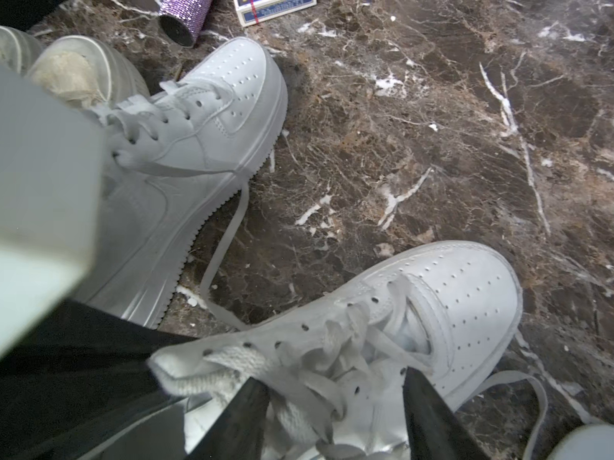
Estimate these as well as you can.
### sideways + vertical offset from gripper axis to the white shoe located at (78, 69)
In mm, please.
221 mm to the left, 109 mm up

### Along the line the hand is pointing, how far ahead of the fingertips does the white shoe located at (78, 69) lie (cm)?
19.5 cm

